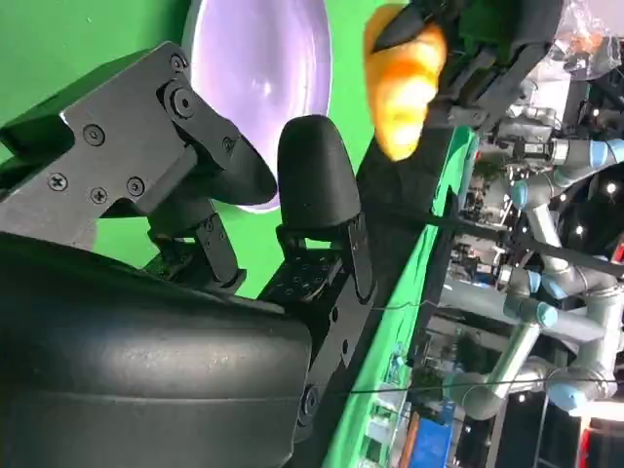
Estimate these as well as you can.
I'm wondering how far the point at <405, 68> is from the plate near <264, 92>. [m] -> 0.127 metres
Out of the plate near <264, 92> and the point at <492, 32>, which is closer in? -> the point at <492, 32>
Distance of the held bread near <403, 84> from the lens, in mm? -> 219 millimetres
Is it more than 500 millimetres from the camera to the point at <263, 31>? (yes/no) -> no
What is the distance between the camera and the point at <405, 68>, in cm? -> 21.8 centimetres
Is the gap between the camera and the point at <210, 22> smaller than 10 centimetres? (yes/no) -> no
